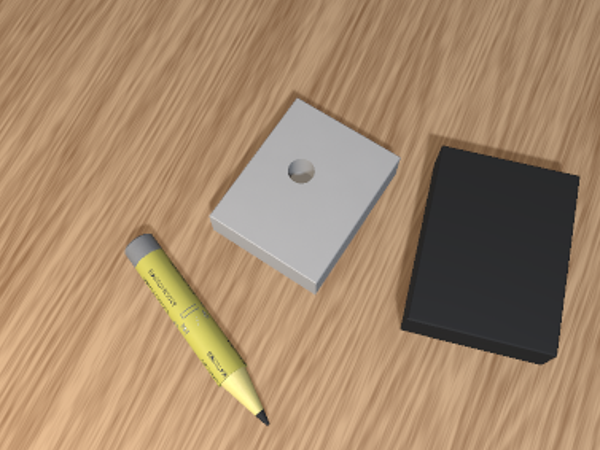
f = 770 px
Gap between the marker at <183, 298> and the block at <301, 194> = 3 centimetres
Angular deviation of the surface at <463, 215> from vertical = 90 degrees
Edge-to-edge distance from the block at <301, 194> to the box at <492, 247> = 2 centimetres
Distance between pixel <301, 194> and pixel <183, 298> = 8 centimetres
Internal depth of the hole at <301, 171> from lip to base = 2 centimetres
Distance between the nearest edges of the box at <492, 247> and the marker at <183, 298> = 8 centimetres
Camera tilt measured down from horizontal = 71 degrees
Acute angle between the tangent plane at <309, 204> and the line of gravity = 90 degrees
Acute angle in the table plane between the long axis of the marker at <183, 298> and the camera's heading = 38 degrees
